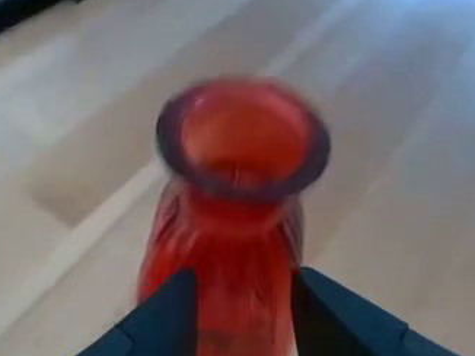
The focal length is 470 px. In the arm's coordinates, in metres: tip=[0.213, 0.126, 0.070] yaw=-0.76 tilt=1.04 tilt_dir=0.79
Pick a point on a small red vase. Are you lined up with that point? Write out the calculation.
Small red vase: pixel (239, 155)
Where the gripper would land if lowered straight down: (235, 320)
Offset right in the picture ≈ -0.001 m
Offset up in the picture ≈ 0.029 m
Picture right, in the arm's axes = (cos(yaw), sin(yaw)) = (cos(-0.76), sin(-0.76)) = (0.725, -0.689)
Picture up, in the arm's axes = (-sin(yaw), cos(yaw)) = (0.689, 0.725)
Move = offset right * picture right + offset up * picture up = -0.001 * (0.725, -0.689) + 0.029 * (0.689, 0.725) = (0.019, 0.022) m
New position = tip + move = (0.213, 0.126) + (0.019, 0.022) = (0.232, 0.148) m
Distance to move = sqrt(0.019^2 + 0.022^2) = 0.029 m
Lined up (within 0.02 m)? 0.029 >= 0.02, so no
